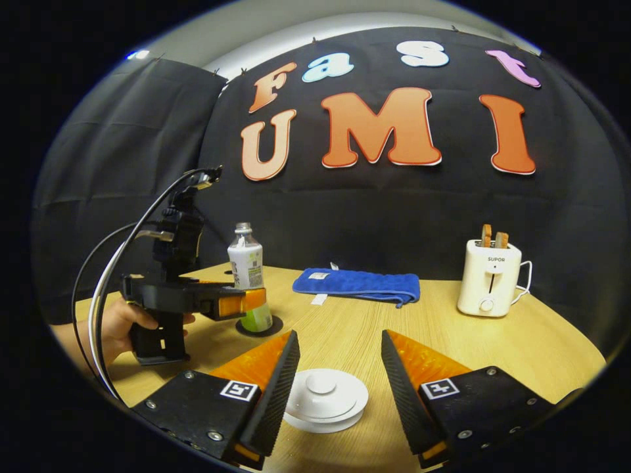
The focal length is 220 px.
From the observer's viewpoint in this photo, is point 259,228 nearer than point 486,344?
No

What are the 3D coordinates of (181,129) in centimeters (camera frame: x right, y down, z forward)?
(-74.4, -65.7, 81.0)

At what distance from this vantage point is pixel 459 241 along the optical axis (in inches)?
18.22

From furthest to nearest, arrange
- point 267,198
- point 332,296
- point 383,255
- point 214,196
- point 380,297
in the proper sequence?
1. point 214,196
2. point 267,198
3. point 383,255
4. point 332,296
5. point 380,297

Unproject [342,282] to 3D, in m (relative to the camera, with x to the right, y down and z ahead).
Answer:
(0.070, 0.135, 0.529)

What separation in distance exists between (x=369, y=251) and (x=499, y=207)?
15.92 inches

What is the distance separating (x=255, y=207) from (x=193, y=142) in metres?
0.64

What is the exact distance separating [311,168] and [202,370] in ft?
2.13

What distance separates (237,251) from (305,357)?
0.643ft

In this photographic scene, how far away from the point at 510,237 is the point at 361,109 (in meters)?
0.60

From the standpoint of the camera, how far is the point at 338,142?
1.894 ft

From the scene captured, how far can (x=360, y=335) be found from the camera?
0.31 meters

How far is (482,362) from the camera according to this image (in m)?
0.16

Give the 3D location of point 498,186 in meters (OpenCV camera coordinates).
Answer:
(0.464, -0.153, 0.369)

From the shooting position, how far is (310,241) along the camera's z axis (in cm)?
69.0

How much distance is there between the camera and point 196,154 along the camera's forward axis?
2.997 ft

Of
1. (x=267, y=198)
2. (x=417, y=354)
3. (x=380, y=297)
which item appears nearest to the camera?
(x=417, y=354)

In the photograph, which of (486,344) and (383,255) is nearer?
(486,344)

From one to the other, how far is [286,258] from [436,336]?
1.903 feet

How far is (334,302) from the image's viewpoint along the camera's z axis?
459 millimetres

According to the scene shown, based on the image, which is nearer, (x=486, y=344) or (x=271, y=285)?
(x=486, y=344)

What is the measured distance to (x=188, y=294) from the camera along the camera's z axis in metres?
0.17

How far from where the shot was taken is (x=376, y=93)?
486 mm
